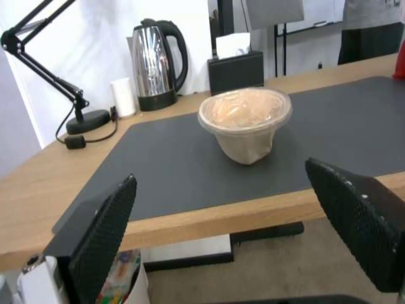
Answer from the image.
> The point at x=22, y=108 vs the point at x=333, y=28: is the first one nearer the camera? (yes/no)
yes
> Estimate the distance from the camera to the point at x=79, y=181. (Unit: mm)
405
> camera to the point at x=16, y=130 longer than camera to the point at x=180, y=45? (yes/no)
yes
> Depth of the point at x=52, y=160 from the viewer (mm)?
526
